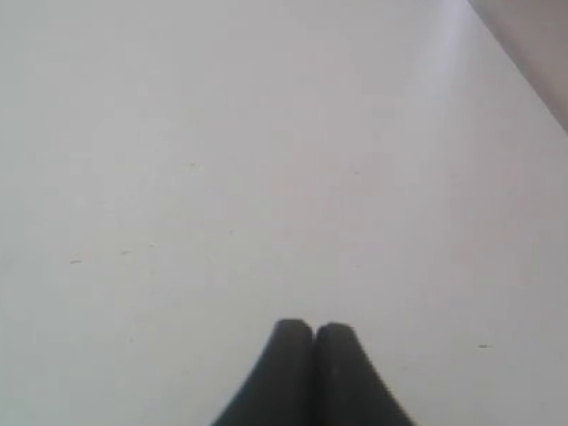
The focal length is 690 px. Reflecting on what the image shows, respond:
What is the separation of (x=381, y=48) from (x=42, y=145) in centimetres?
28.2

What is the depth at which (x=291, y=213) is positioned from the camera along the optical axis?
39.6cm

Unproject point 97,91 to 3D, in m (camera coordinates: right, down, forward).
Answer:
(-0.131, -0.086, 0.491)

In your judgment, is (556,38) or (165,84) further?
(556,38)

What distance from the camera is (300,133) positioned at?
1.515 ft

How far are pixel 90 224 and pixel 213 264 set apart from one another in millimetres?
74

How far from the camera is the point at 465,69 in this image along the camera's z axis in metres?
0.547

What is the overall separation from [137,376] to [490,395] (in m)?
0.154

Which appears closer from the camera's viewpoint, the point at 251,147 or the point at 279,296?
the point at 279,296

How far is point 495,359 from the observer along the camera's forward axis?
1.044ft

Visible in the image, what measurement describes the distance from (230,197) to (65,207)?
9.1 cm

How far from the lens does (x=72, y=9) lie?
59.5 cm

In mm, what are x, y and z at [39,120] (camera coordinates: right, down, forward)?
(-159, -61, 458)

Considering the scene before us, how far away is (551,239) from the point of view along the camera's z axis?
38.7 cm

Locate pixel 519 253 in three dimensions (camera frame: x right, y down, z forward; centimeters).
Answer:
(13.0, 2.2, 37.6)

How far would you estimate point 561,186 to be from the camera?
1.400ft

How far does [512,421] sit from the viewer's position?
293 mm

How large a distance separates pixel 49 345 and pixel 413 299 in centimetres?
17.3

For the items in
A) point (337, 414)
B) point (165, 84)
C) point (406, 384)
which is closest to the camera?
point (337, 414)

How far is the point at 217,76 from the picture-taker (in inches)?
20.38

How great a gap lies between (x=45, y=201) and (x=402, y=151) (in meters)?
0.221

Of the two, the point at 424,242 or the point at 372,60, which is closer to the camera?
the point at 424,242

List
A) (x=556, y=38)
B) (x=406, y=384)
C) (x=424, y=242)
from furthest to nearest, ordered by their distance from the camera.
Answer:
1. (x=556, y=38)
2. (x=424, y=242)
3. (x=406, y=384)
